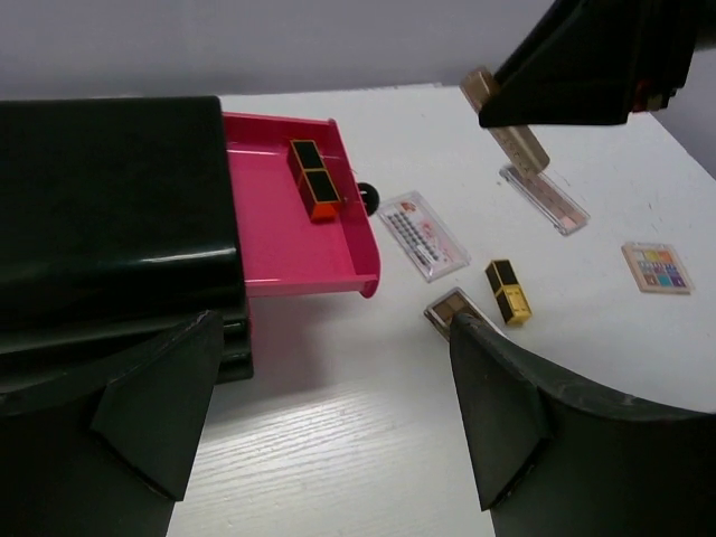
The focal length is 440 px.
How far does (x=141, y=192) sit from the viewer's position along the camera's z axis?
0.912ft

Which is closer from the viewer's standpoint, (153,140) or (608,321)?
(153,140)

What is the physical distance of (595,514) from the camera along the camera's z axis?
64mm

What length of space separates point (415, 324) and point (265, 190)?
0.699ft

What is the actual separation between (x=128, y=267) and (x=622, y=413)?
0.826ft

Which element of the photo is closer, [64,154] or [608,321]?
[64,154]

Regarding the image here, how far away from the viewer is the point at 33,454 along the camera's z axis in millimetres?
63

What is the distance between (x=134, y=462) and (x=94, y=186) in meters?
0.24

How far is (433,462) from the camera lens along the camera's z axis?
394 millimetres

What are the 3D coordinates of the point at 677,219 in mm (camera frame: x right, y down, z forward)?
(475, -77, 629)

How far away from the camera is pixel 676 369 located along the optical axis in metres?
0.49

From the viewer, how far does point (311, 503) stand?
0.36 meters

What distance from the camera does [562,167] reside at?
0.65 metres

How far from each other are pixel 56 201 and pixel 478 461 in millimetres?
276

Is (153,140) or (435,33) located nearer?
(153,140)

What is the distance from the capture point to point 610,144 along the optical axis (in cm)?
70.5

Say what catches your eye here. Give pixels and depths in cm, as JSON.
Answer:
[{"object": "black case", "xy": [112, 201], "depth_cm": 27.1}]

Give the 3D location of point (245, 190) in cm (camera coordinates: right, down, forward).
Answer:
(-8.5, -6.7, 36.0)
